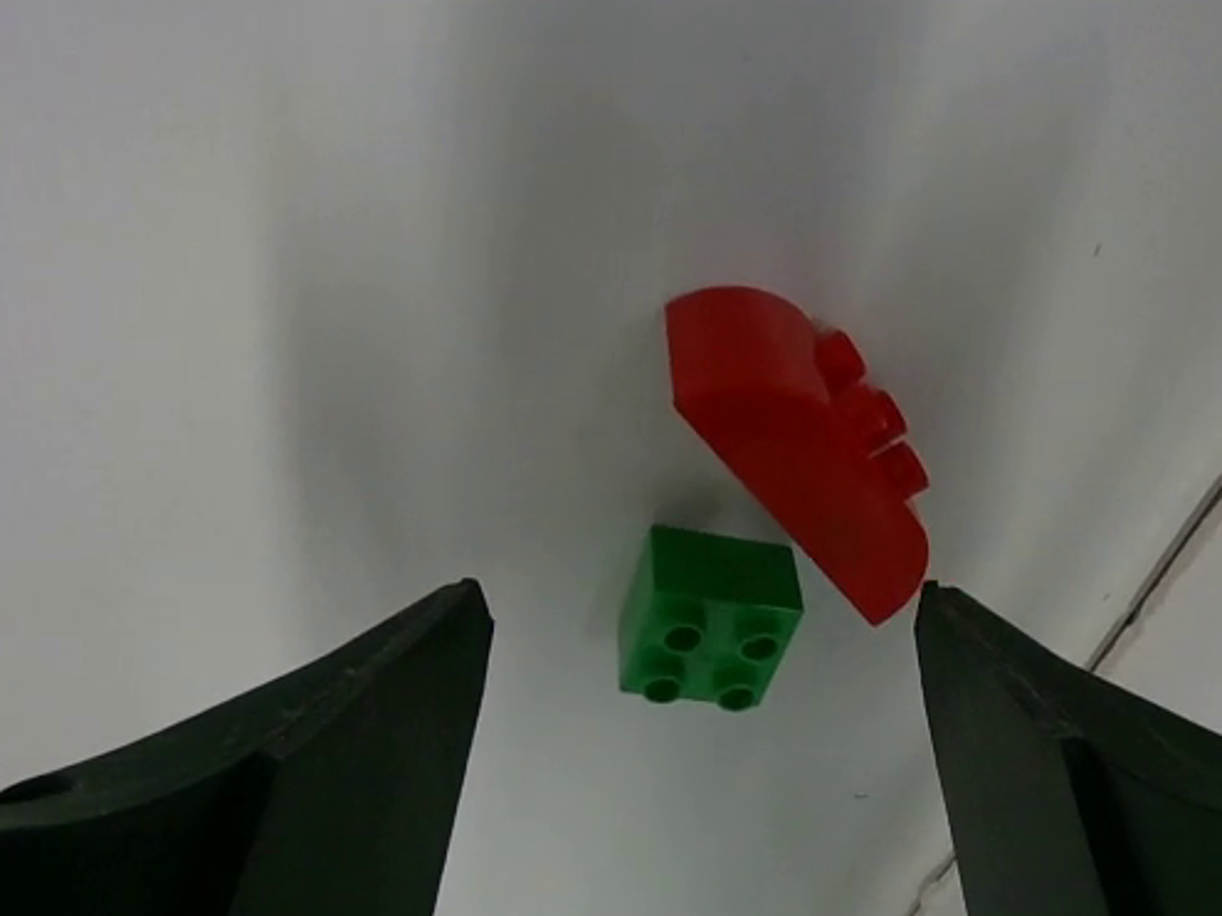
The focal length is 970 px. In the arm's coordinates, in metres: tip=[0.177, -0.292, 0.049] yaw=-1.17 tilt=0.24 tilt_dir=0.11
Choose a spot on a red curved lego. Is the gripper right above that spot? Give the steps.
Red curved lego: at (796, 443)
Where the gripper would land: (688, 432)
Offset right in the image ≈ 0.016 m
Offset up in the image ≈ 0.018 m
Image right, in the arm's axes = (cos(yaw), sin(yaw)) = (cos(-1.17), sin(-1.17)) = (0.390, -0.921)
Image up, in the arm's axes = (-sin(yaw), cos(yaw)) = (0.921, 0.390)
Move = offset right × image right + offset up × image up = 0.016 × (0.390, -0.921) + 0.018 × (0.921, 0.390) = (0.023, -0.008) m
New position = tip + move = (0.177, -0.292) + (0.023, -0.008) = (0.200, -0.300) m
Distance to move = √(0.023² + (-0.008)²) = 0.024 m
Lined up (within 0.02 m)? 0.024 ≥ 0.02, so no
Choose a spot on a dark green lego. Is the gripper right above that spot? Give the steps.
Dark green lego: at (712, 616)
Where the gripper would land: (688, 432)
Offset right in the image ≈ 0.003 m
Offset up in the image ≈ -0.032 m
Image right, in the arm's axes = (cos(yaw), sin(yaw)) = (cos(-1.17), sin(-1.17)) = (0.390, -0.921)
Image up, in the arm's axes = (-sin(yaw), cos(yaw)) = (0.921, 0.390)
Move = offset right × image right + offset up × image up = 0.003 × (0.390, -0.921) + (-0.032) × (0.921, 0.390) = (-0.028, -0.015) m
New position = tip + move = (0.177, -0.292) + (-0.028, -0.015) = (0.149, -0.307) m
Distance to move = √((-0.028)² + (-0.015)²) = 0.032 m
Lined up (within 0.02 m)? 0.032 ≥ 0.02, so no
